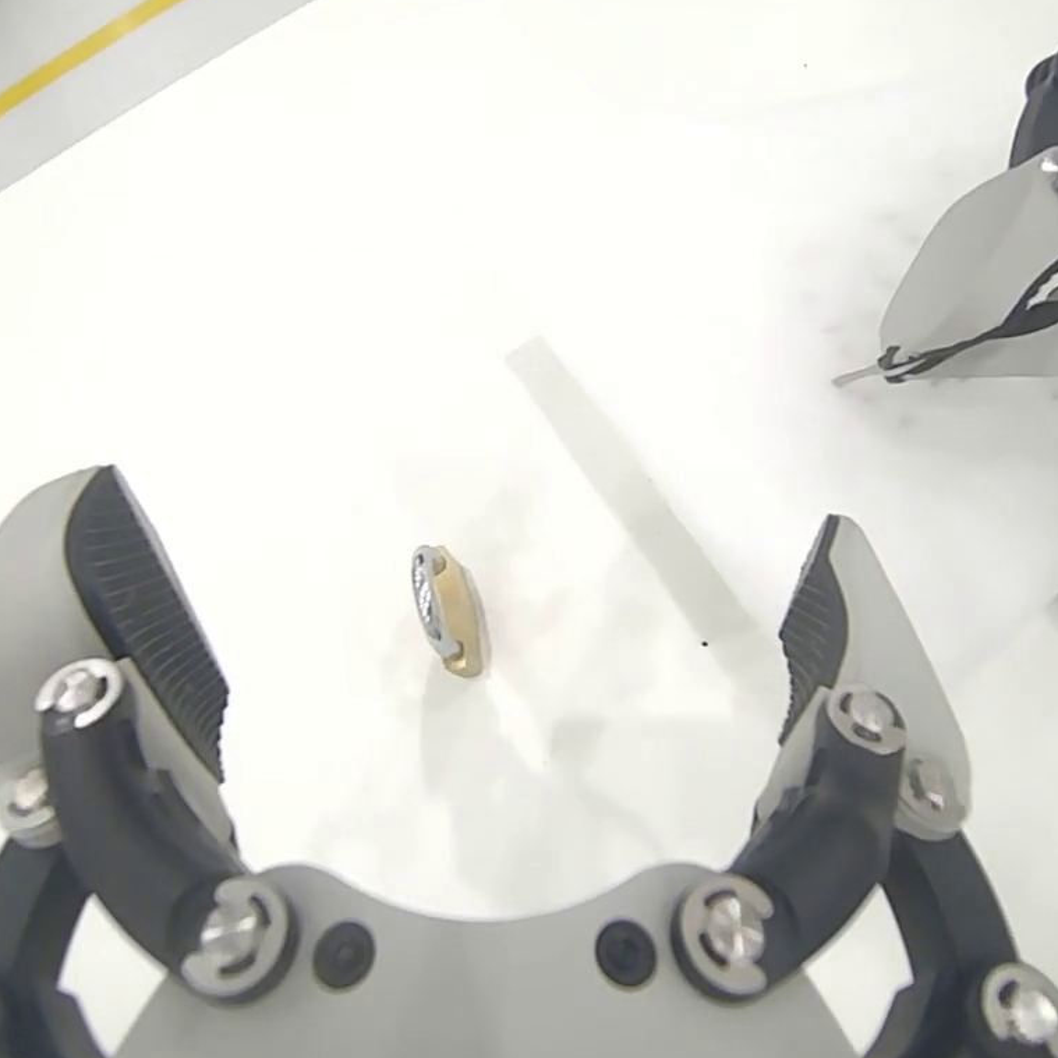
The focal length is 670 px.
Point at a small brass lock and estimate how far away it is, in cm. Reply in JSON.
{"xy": [449, 629], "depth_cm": 21.1}
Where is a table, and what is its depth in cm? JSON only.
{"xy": [614, 106], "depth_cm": 34.0}
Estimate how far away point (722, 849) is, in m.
0.23
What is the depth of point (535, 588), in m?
0.27
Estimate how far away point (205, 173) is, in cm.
36.5
